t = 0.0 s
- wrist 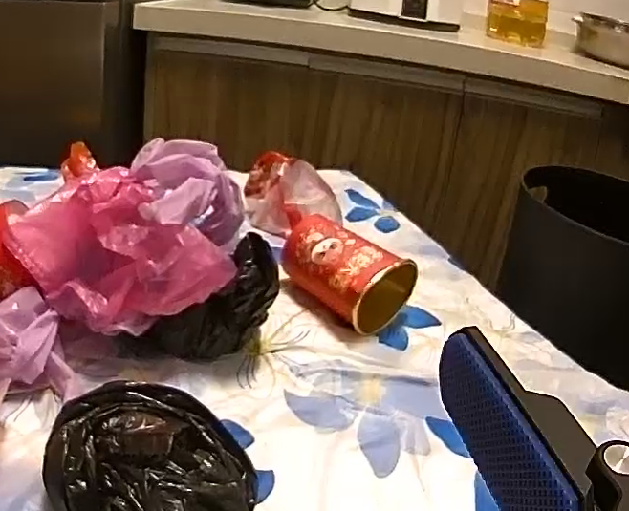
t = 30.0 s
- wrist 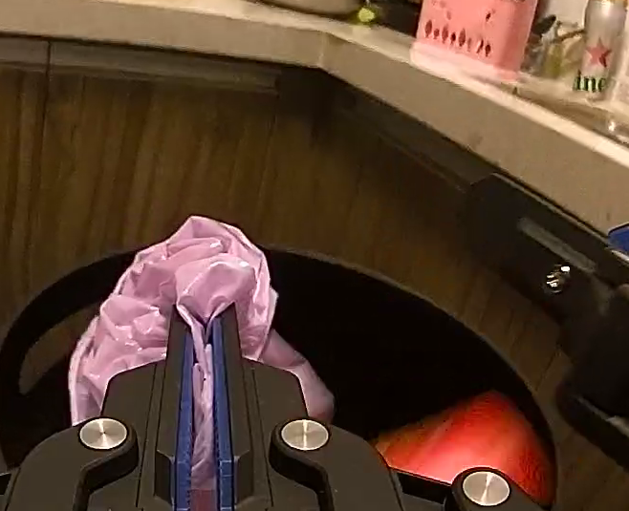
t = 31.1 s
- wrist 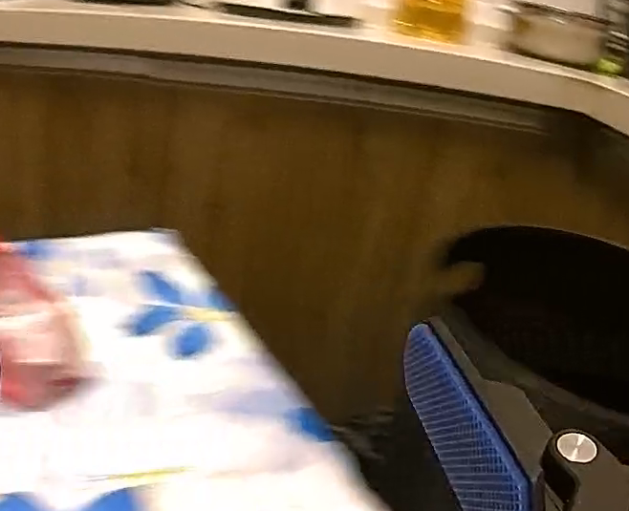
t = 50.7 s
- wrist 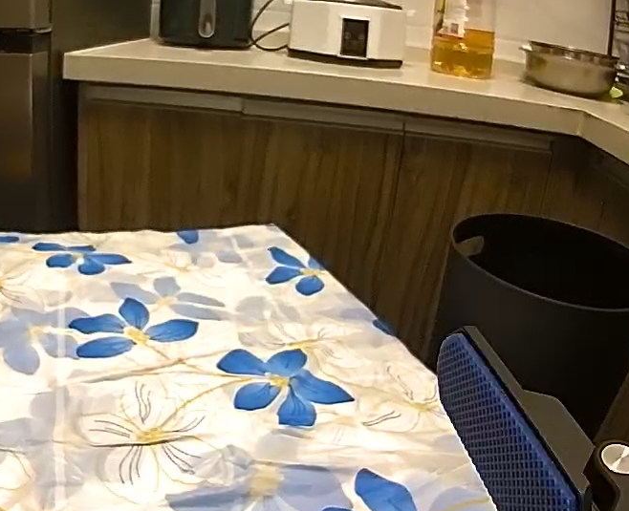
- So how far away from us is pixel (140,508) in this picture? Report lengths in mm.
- The depth is 287 millimeters.
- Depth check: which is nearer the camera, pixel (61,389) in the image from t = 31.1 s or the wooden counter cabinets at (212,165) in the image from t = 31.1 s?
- Going with pixel (61,389) in the image from t = 31.1 s.
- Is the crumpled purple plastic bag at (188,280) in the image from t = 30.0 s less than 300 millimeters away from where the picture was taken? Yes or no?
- yes
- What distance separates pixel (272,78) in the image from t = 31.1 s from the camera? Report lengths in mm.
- The depth is 758 millimeters.
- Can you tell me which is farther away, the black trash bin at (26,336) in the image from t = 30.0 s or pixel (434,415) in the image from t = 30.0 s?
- Probably pixel (434,415) in the image from t = 30.0 s.
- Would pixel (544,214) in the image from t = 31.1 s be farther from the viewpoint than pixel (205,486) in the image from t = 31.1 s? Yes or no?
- yes
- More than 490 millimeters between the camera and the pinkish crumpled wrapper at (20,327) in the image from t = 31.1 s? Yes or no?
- no
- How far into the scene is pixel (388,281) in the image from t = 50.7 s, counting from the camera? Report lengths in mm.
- 1134 millimeters from the camera.
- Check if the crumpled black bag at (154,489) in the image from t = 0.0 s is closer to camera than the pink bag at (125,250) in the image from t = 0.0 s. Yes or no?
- yes
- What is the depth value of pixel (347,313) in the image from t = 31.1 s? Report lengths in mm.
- It's about 922 millimeters away.
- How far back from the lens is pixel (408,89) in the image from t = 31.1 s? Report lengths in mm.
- I'd estimate 775 millimeters.
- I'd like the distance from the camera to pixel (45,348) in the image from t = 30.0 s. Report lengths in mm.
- Maybe 246 millimeters.
